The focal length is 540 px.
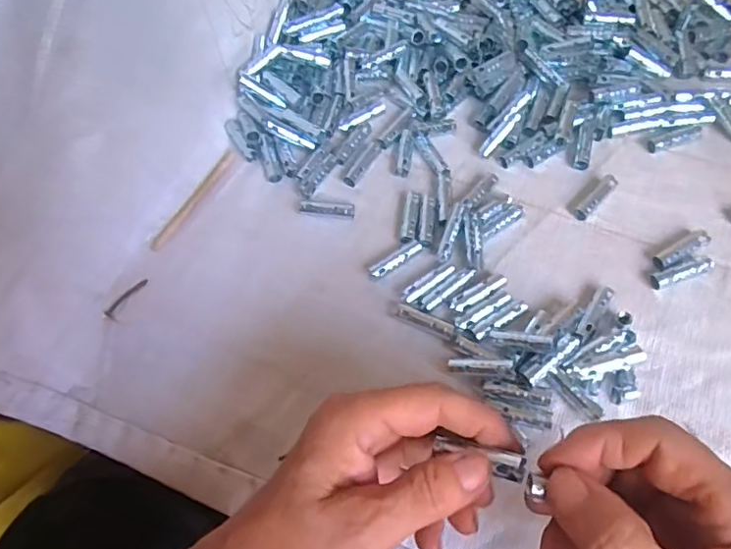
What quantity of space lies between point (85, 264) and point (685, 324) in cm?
38.5

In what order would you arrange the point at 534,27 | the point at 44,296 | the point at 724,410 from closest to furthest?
the point at 724,410, the point at 44,296, the point at 534,27

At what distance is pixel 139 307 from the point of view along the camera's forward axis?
37.8 cm

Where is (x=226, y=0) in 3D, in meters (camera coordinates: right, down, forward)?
(-0.100, -0.198, 0.395)

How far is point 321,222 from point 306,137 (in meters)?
0.071

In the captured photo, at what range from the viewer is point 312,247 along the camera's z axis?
381 mm

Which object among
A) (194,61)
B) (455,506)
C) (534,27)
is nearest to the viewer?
(455,506)

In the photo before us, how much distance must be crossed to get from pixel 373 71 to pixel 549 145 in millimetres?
155

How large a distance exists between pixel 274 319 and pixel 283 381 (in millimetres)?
42

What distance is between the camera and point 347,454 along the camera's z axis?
0.211m

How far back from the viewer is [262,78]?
1.418 ft

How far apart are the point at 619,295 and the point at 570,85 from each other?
0.179 metres

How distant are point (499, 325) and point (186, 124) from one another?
0.869 feet

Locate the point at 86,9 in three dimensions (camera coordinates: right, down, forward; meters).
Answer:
(-0.151, -0.144, 0.300)

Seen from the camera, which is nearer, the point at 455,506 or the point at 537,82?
the point at 455,506

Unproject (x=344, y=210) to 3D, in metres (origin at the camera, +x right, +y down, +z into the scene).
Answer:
(-0.014, -0.045, 0.385)

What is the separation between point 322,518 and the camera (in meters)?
0.199

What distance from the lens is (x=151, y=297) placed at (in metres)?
0.378

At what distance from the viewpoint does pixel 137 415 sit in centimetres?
34.9

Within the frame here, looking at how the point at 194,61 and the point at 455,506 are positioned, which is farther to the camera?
the point at 194,61

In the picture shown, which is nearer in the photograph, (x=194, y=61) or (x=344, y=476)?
(x=344, y=476)

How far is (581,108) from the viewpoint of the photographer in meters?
0.401

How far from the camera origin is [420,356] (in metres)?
0.328
